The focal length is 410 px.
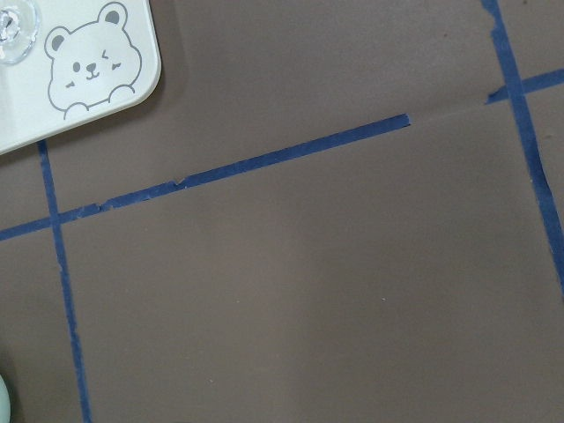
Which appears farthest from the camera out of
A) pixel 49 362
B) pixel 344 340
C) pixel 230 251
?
pixel 49 362

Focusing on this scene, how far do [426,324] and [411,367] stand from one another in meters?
0.03

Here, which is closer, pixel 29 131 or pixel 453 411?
pixel 453 411

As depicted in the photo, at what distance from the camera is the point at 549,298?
0.27 metres

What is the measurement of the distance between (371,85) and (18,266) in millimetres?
364

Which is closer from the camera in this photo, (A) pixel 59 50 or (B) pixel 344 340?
(B) pixel 344 340

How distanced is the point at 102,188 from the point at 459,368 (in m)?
0.33

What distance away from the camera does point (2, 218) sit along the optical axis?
39.8 cm

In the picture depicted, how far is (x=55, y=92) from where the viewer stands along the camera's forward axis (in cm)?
38.2

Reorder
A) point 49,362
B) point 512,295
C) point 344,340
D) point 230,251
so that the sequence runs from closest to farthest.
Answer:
1. point 512,295
2. point 344,340
3. point 230,251
4. point 49,362

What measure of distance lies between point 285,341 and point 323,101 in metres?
0.19

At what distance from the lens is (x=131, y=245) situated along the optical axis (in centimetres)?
35.8

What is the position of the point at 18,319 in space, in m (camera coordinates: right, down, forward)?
(-0.253, 0.105, 0.388)

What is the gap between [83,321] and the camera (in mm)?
369

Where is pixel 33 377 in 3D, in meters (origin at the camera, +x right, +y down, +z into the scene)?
(-0.234, 0.157, 0.381)

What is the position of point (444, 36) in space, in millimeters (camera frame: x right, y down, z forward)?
(117, -126, 294)

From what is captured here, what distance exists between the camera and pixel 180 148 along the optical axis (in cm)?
34.8

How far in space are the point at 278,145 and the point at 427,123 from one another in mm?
113

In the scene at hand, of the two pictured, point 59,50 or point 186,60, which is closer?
point 186,60

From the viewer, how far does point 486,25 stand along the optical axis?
0.943 ft

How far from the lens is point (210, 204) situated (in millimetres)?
339

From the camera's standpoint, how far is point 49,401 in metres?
0.38

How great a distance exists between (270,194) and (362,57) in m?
0.13
